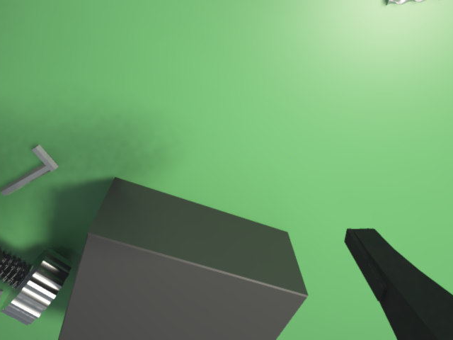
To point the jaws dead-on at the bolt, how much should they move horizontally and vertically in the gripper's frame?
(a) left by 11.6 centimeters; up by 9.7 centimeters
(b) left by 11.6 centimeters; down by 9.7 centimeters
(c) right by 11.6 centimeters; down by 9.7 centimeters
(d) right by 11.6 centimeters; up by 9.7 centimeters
b

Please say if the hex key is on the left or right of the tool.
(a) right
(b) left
b

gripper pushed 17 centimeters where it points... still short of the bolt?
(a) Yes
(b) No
b

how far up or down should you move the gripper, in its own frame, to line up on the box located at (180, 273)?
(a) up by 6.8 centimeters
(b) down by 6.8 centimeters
b

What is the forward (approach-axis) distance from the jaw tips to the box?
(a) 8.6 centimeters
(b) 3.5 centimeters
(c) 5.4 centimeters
c

